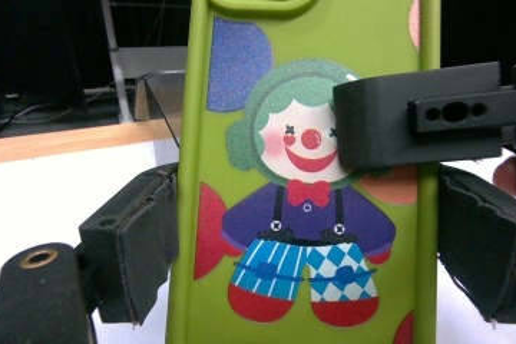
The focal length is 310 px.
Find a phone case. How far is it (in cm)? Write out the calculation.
Position in the image: (304, 265)
Endpoints: (179, 170), (435, 173)
Apparent span = sqrt((435 - 179)^2 + (173 - 170)^2) = 256 px
True span: about 6.8 cm
Distance from the camera = focal length * true span / apparent span = 310 * 6.8 / 256 = 8.2 cm
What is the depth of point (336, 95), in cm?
7.9
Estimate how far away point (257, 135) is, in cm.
8.5
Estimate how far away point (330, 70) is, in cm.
8.6
